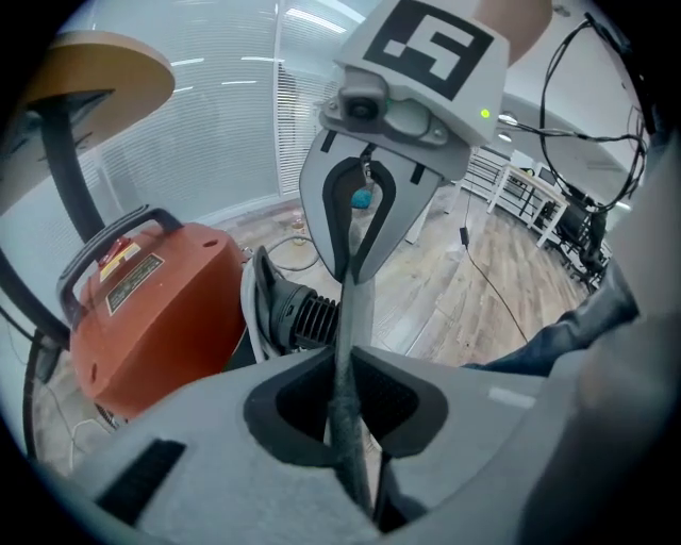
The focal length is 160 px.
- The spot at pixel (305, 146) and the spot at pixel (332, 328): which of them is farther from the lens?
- The spot at pixel (305, 146)
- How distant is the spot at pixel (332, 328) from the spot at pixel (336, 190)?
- 0.112 meters
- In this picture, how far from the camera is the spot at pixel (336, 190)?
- 0.119 meters
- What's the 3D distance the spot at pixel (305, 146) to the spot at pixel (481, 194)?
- 2.979 meters
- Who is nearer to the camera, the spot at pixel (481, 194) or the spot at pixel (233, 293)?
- The spot at pixel (233, 293)
